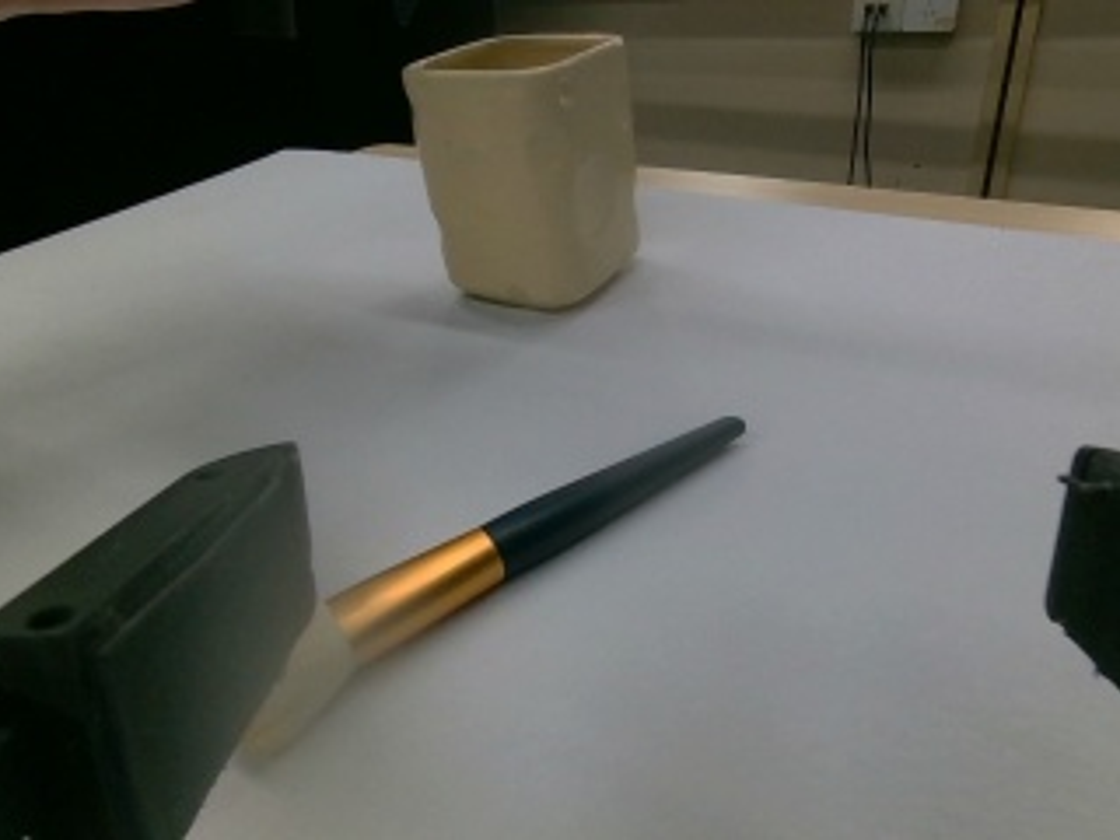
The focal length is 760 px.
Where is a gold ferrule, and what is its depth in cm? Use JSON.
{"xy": [400, 603], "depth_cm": 20.4}
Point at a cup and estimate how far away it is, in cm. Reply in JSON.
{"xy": [523, 127], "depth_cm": 30.9}
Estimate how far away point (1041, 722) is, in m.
0.172
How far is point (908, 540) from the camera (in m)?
0.222
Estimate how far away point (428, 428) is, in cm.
29.3
